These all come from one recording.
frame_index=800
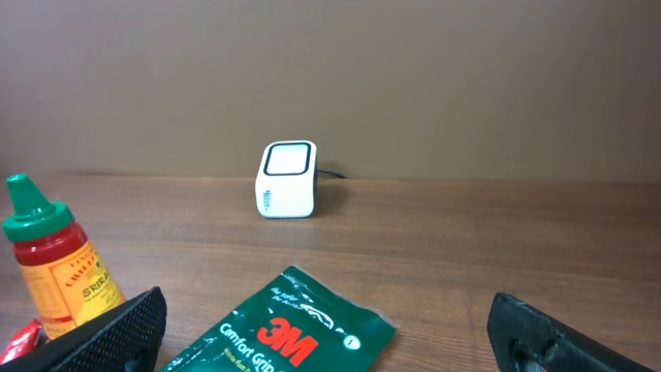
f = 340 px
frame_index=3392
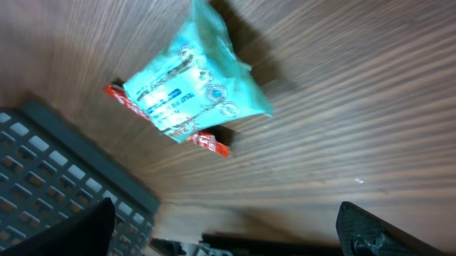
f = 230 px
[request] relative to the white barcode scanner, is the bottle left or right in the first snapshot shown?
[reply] left
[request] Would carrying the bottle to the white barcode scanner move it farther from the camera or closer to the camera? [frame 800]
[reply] farther
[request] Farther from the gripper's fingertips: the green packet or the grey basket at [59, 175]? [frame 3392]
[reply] grey basket
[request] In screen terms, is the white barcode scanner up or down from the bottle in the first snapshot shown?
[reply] up
